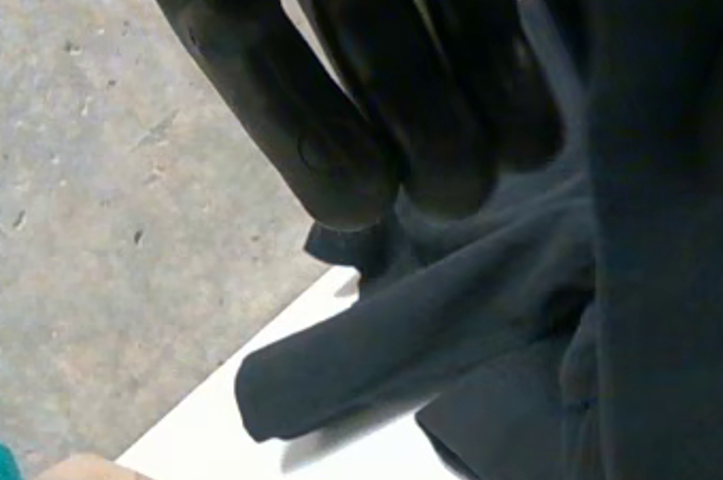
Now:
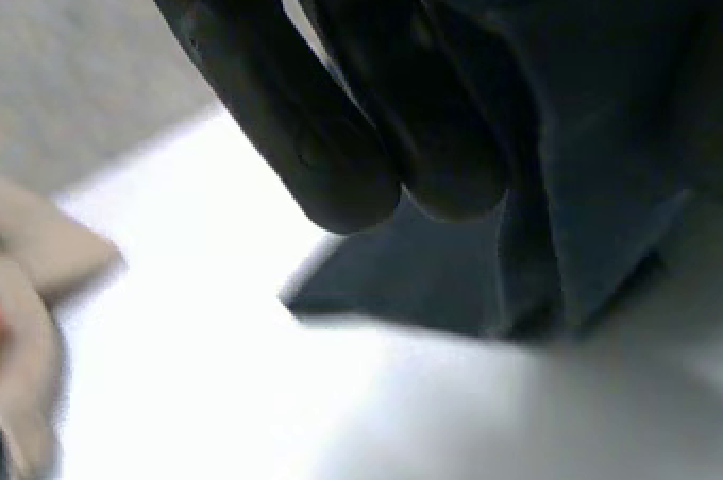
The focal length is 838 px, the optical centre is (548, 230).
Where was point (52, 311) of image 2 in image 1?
out of view
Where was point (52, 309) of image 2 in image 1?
out of view
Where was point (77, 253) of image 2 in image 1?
out of view
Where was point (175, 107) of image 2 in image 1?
[257, 308]
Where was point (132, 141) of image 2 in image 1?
[217, 352]
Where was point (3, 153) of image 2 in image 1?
[84, 395]
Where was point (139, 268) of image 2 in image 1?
out of view
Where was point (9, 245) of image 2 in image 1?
out of view
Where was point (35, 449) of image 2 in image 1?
out of view
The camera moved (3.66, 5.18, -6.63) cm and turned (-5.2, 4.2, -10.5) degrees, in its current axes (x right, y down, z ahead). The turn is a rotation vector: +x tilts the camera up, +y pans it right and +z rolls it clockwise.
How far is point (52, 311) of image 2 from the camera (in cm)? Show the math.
Same point in image 1: out of view, so can't triangulate
Depth ≈ 36.2 cm
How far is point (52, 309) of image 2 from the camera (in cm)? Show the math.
Same point in image 1: out of view, so can't triangulate
Depth ≈ 36.4 cm
